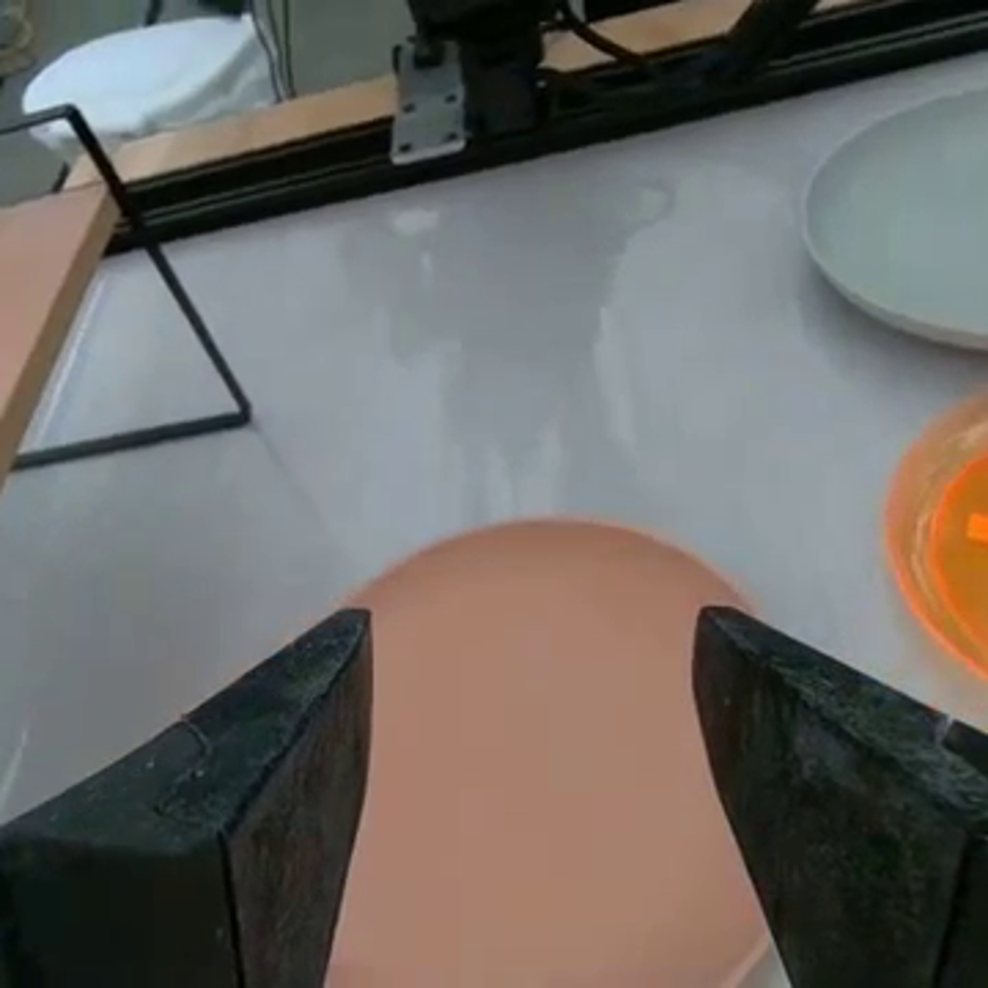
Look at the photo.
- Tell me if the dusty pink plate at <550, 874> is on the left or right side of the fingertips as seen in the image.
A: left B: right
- B: right
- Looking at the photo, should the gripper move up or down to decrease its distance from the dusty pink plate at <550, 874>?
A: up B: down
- B: down
